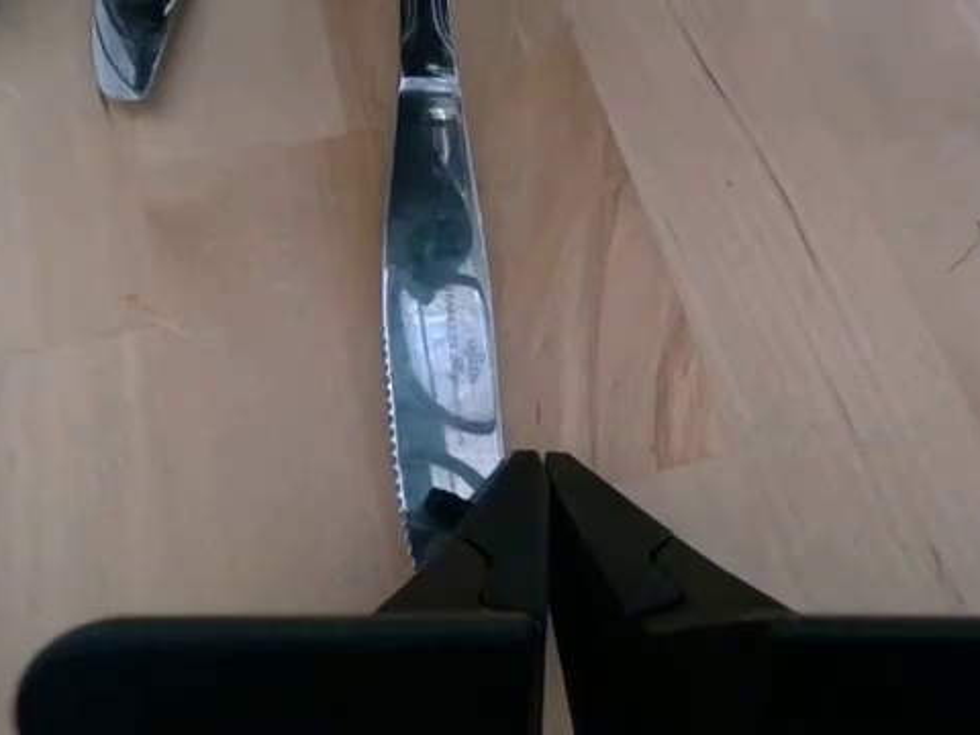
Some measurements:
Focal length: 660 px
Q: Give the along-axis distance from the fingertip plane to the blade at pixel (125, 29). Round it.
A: 6 cm from the fingertips.
